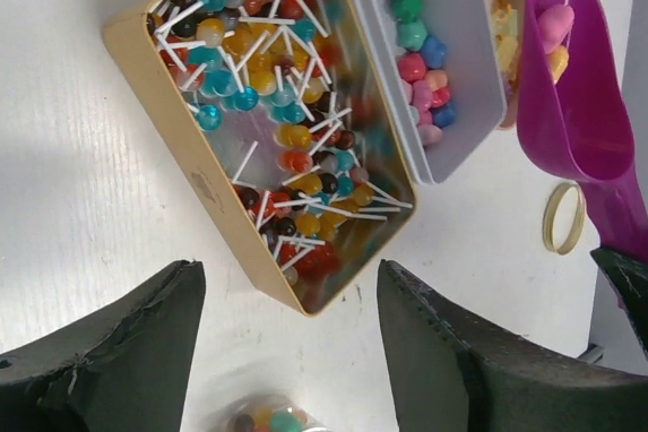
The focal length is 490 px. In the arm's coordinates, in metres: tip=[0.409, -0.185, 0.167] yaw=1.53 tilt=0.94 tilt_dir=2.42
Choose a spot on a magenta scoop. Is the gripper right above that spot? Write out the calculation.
Magenta scoop: pixel (594, 120)
Going straight down, the gripper lands at: (113, 207)
Gap right in the picture ≈ 0.207 m
Gap up in the picture ≈ 0.044 m
Picture right, in the arm's axes = (cos(yaw), sin(yaw)) = (cos(1.53), sin(1.53)) = (0.041, 0.999)
Picture up, in the arm's axes = (-sin(yaw), cos(yaw)) = (-0.999, 0.041)
Move = gap right × picture right + gap up × picture up = 0.207 × (0.041, 0.999) + 0.044 × (-0.999, 0.041) = (-0.035, 0.209) m
Goal = tip + move = (0.409, -0.185) + (-0.035, 0.209) = (0.374, 0.024) m
Distance to move = √((-0.035)² + 0.209²) = 0.212 m
Lined up (within 0.02 m)? 0.212 ≥ 0.02, so no
